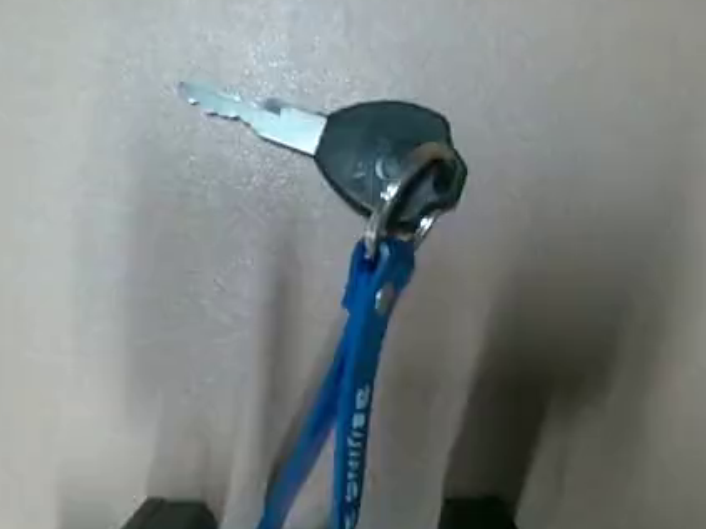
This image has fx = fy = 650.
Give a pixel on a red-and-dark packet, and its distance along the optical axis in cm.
I don't see the red-and-dark packet anywhere in the frame.
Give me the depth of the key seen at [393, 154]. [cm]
It's about 14.2 cm away.
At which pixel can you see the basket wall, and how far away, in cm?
The camera can't see the basket wall from here.
